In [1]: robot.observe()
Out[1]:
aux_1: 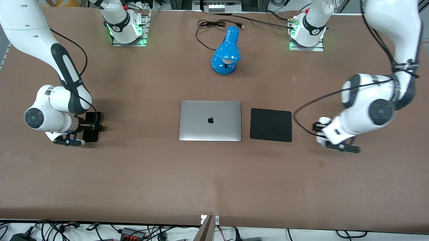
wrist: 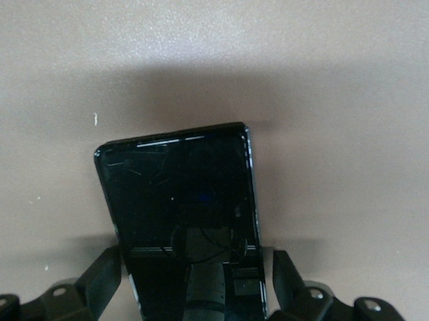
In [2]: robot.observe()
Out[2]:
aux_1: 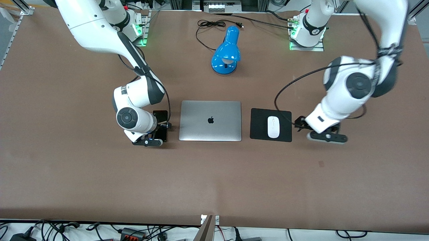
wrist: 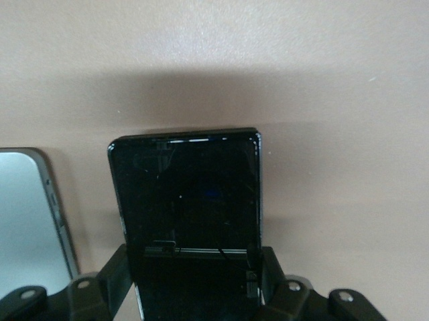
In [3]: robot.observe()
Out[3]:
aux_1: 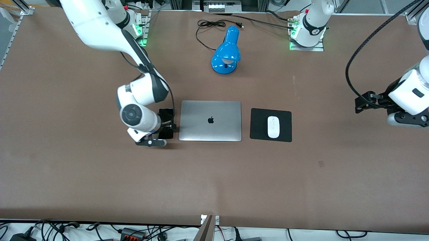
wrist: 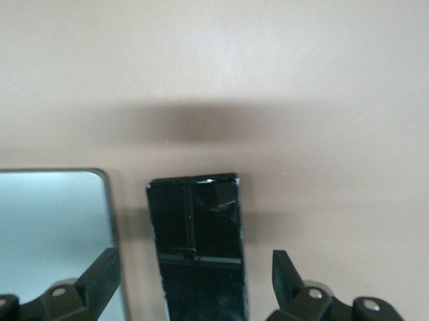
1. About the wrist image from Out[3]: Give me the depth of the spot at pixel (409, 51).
About 168 mm from the camera.
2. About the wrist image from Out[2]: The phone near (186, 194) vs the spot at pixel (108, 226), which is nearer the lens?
It looks like the phone near (186, 194) is nearer.
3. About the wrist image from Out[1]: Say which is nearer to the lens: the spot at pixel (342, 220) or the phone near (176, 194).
The phone near (176, 194) is closer to the camera.
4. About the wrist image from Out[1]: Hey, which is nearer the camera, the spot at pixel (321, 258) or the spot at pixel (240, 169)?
It looks like the spot at pixel (240, 169) is nearer.
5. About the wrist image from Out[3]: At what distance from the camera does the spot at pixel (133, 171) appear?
It's roughly 197 mm from the lens.
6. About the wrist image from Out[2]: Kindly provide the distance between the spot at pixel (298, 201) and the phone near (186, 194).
That's roughly 78 mm.
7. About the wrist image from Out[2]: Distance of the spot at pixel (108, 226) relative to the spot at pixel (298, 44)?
approx 160 mm
